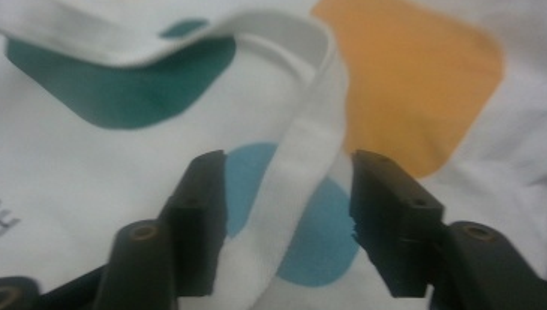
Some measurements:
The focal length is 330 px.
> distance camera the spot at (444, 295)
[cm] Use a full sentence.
The camera is separated from the spot at (444, 295) by 6.7 centimeters.
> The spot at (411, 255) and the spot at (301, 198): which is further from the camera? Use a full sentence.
In terms of distance to the camera, between the spot at (411, 255) and the spot at (301, 198) the larger belongs to the spot at (301, 198).
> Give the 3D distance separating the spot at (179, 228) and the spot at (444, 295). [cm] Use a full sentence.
The distance separating the spot at (179, 228) and the spot at (444, 295) is roughly 5.7 centimeters.
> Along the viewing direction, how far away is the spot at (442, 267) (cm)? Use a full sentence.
Measured from the camera, the spot at (442, 267) is 6.8 centimeters away.
